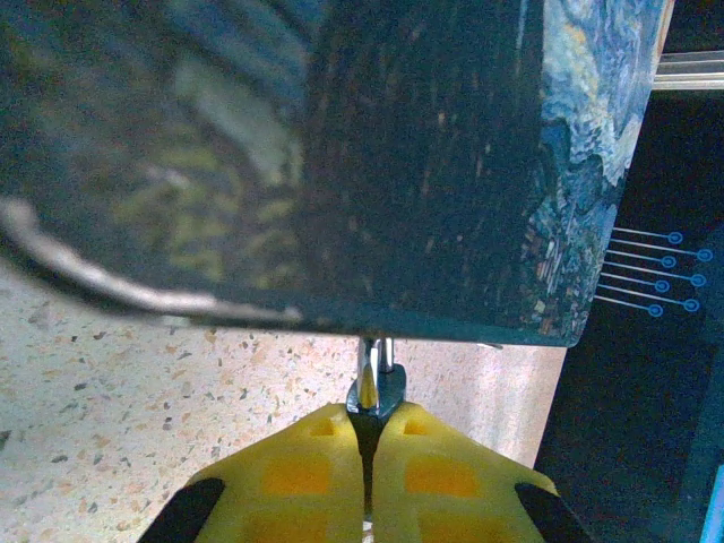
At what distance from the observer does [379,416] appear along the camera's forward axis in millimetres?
83

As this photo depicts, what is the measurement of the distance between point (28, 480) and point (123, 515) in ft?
0.091

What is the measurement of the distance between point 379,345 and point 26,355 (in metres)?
0.068

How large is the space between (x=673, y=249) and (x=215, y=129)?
75.6cm

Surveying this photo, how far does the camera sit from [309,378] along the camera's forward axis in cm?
15.6

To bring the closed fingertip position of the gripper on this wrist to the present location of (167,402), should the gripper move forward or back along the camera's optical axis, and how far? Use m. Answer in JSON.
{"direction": "forward", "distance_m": 0.018}

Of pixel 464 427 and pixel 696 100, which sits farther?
pixel 696 100

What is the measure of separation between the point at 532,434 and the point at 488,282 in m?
0.553

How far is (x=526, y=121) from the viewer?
68 mm

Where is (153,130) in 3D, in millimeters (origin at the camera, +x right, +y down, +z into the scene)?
(-17, -11, 35)

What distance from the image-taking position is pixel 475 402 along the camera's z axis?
0.324 metres

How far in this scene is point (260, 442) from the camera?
0.245 ft

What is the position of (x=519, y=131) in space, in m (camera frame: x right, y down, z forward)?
(0.024, -0.021, 0.068)

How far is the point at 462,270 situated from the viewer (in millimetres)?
66

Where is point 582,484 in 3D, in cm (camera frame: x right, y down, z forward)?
(31.7, 30.8, 62.7)

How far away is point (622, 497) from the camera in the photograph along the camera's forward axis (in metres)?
0.600

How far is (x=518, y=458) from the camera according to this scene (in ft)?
1.666

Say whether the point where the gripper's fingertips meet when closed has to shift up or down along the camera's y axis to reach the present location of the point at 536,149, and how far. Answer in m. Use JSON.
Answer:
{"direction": "up", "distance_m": 0.054}

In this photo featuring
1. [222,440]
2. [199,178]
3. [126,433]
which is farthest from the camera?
[222,440]

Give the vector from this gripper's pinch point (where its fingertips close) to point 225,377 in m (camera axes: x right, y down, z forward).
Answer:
(-0.040, -0.004, 0.032)

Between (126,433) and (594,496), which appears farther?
(594,496)

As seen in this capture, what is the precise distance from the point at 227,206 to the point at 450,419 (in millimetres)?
278

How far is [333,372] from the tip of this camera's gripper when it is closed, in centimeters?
7.5

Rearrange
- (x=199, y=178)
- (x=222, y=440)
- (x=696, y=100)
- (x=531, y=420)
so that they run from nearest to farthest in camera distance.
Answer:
1. (x=199, y=178)
2. (x=222, y=440)
3. (x=531, y=420)
4. (x=696, y=100)

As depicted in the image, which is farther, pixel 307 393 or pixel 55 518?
pixel 307 393

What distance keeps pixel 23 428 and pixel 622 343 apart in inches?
28.28

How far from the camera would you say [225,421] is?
129 mm
